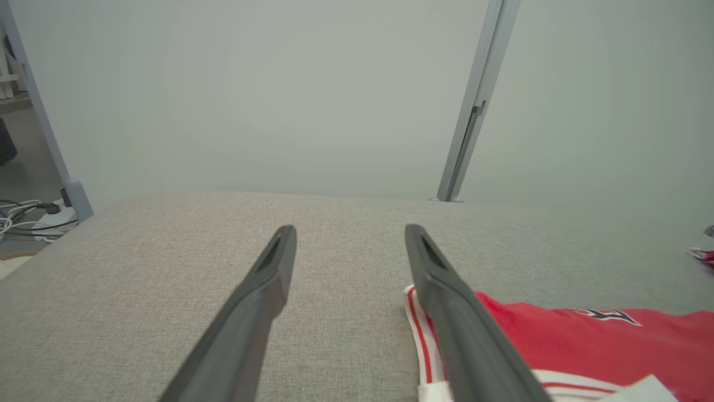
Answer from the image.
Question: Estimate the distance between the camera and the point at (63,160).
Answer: Roughly 64.4cm from the viewpoint.

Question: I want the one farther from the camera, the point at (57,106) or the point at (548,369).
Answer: The point at (57,106) is further away.

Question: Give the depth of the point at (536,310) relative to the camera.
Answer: 24.6cm.

